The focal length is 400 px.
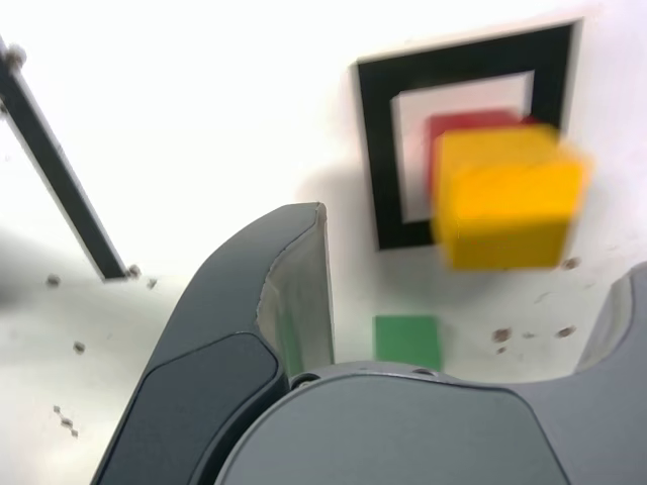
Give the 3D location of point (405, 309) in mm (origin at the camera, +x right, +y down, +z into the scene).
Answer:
(56, 44, 259)

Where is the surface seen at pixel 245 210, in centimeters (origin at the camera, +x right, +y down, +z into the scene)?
(-4.4, -1.9, 23.2)

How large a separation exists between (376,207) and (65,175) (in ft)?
0.603

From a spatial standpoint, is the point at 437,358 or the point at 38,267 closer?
the point at 437,358

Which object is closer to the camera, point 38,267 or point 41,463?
point 38,267

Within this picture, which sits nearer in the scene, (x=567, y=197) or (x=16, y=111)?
(x=567, y=197)

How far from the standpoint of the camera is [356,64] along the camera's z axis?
18.5 cm

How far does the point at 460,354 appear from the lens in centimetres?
27.5

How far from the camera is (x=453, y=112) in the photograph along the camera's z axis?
192 mm

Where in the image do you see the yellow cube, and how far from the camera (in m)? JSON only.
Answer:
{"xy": [505, 196], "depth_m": 0.126}

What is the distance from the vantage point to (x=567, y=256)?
8.93 inches

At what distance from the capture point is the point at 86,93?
204mm

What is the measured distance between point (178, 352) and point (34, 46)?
205 mm

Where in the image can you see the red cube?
(460, 126)

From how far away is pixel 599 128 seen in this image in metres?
0.189

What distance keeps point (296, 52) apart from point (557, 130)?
0.132 meters

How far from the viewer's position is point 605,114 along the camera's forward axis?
18.6 centimetres

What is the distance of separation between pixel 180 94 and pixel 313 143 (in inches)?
2.84

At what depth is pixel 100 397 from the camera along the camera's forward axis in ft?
1.136
